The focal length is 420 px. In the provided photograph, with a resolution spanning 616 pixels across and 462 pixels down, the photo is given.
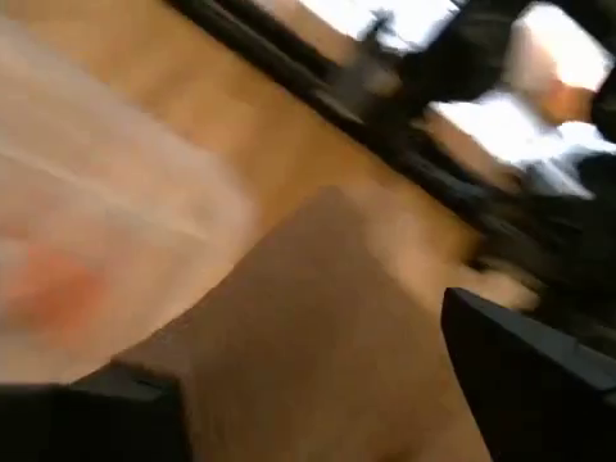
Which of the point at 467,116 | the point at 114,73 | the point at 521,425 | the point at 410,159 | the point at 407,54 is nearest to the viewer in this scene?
the point at 521,425

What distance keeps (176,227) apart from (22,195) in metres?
0.107

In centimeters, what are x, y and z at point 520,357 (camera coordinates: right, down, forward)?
(3.6, 2.2, 7.1)

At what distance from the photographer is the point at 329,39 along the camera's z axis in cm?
54.6

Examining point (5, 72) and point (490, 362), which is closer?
point (490, 362)

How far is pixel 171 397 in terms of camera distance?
58 millimetres

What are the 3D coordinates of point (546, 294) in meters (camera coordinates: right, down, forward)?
(0.186, 0.050, 0.327)

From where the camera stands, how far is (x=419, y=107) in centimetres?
44.4

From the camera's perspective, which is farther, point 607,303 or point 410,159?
point 410,159

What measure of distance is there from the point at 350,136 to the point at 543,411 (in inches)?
17.59

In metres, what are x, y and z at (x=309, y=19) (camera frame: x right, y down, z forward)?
(0.002, -0.280, 0.552)

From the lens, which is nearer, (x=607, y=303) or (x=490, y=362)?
(x=490, y=362)

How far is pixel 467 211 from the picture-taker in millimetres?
509

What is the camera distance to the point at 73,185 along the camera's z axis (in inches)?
11.89

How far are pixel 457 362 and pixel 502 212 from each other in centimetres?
44.5

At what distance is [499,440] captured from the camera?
0.079 meters

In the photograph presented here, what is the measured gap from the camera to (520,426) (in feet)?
0.236

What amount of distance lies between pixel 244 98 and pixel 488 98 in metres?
0.249

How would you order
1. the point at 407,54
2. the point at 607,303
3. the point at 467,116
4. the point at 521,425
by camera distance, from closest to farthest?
the point at 521,425
the point at 607,303
the point at 407,54
the point at 467,116

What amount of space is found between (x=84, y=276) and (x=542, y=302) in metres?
0.341

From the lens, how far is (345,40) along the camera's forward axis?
0.558 m

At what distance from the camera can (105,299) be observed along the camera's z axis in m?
0.278

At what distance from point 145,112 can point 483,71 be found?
0.317 metres
